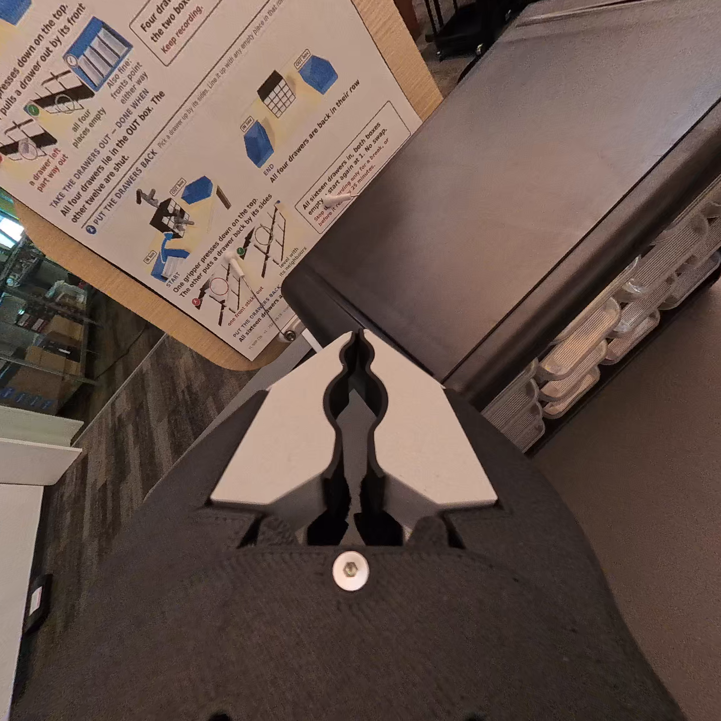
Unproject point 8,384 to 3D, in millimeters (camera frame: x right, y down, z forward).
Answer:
(-2899, 200, 2493)

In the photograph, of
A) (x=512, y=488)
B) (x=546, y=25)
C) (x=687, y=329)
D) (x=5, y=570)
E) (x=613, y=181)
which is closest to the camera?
(x=512, y=488)

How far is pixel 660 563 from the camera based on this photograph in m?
0.216

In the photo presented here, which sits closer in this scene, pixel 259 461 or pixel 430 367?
pixel 259 461

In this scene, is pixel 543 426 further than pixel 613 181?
Yes

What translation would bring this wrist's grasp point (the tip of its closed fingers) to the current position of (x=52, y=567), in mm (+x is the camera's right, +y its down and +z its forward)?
(-2083, 1416, 1890)

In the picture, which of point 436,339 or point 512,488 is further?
point 436,339

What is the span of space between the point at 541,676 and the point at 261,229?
31.1 cm

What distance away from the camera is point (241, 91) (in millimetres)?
235

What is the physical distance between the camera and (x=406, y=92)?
0.274 meters

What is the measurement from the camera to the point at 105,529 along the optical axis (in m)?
1.889

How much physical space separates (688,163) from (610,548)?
25.8 centimetres

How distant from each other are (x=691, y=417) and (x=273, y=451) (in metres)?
0.326

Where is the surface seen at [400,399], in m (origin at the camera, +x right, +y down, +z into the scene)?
(0.012, 0.012, 0.092)

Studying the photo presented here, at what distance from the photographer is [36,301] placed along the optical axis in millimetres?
3262

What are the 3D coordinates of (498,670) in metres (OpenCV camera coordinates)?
(0.018, 0.041, 0.040)

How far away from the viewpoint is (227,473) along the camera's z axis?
0.071m

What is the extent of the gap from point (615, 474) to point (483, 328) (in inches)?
8.87

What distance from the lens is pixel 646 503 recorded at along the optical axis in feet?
0.760

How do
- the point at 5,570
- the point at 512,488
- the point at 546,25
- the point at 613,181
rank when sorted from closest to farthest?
the point at 512,488 → the point at 613,181 → the point at 546,25 → the point at 5,570

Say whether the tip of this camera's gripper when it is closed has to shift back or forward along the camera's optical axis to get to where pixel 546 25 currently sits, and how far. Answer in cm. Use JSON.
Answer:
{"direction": "forward", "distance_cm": 2.8}

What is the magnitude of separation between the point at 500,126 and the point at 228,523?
21.9 centimetres

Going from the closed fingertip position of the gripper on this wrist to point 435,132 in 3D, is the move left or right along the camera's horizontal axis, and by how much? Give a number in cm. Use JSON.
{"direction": "right", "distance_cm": 4.9}

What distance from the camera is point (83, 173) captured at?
0.736 ft

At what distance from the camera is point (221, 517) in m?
0.062

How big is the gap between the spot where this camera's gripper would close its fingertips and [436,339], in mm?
39

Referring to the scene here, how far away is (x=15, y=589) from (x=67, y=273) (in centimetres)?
387.5
